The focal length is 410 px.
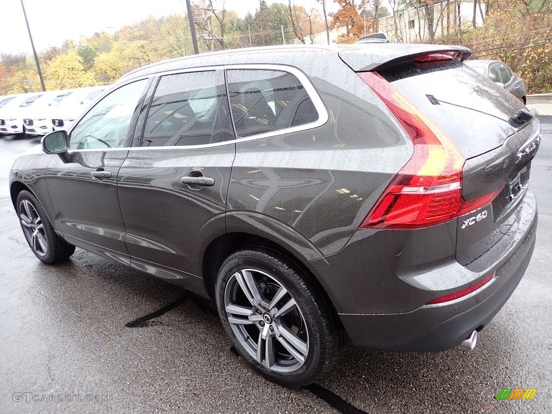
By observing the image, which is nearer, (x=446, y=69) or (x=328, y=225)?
(x=328, y=225)

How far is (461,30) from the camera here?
20.9 meters

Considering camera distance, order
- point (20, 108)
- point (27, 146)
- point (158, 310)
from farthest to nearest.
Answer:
point (20, 108)
point (27, 146)
point (158, 310)

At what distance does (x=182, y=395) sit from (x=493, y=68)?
399 inches

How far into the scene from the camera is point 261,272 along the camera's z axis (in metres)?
2.17

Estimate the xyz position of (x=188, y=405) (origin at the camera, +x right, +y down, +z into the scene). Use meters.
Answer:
(-0.48, 1.08, 2.22)

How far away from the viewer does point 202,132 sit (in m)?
2.47

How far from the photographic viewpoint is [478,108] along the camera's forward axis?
204 cm

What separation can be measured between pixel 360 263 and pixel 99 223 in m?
2.37

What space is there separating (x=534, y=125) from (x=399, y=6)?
90.3ft

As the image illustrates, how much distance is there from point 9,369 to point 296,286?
6.76ft

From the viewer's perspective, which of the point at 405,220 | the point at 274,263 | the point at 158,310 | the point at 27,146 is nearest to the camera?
the point at 405,220

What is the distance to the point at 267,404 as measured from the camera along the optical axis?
7.20 ft

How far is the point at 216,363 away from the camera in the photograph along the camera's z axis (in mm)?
2555

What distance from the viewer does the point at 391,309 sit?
179cm

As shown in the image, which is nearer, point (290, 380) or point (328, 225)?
point (328, 225)

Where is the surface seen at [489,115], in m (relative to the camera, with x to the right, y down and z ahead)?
(1.07, -0.46, 2.03)

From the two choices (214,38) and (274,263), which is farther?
(214,38)

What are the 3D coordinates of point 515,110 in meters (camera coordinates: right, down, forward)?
(1.32, -0.53, 2.25)

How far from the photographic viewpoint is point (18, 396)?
2398mm

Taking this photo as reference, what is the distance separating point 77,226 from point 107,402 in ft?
5.84

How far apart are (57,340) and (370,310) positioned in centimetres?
232

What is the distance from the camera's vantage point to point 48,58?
150 feet
